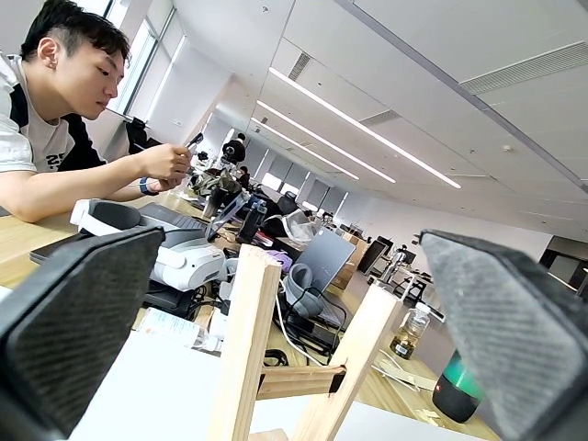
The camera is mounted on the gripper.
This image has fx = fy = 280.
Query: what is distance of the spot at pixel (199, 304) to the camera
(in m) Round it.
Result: 0.56 meters
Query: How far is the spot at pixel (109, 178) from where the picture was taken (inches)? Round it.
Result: 25 inches
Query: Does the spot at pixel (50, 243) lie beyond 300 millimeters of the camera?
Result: yep
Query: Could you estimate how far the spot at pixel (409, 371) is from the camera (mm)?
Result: 781 millimeters
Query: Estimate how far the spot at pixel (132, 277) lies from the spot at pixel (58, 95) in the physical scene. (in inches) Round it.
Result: 33 inches
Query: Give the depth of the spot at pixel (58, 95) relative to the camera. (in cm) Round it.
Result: 65 centimeters
